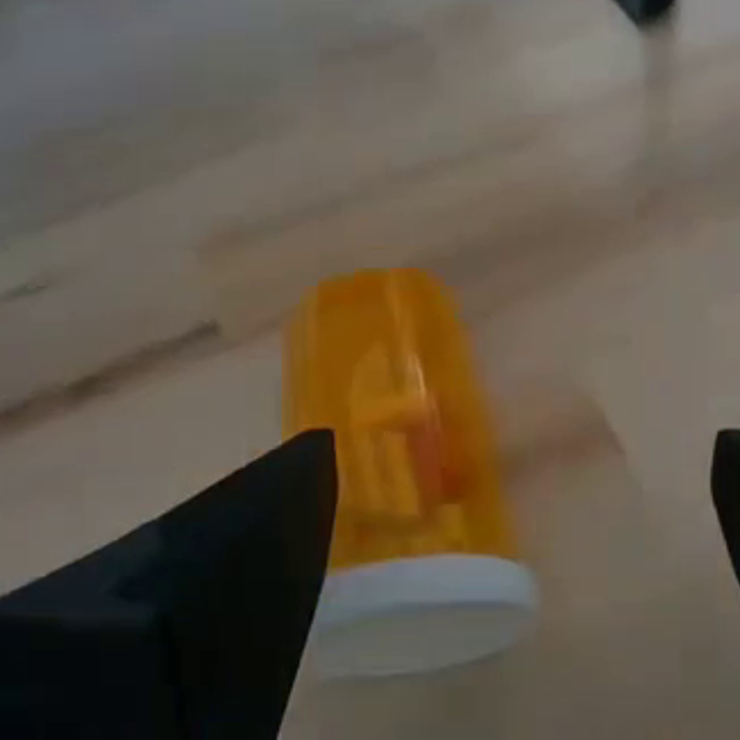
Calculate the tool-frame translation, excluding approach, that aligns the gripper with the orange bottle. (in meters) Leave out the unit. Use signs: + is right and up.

(-0.022, -0.010)

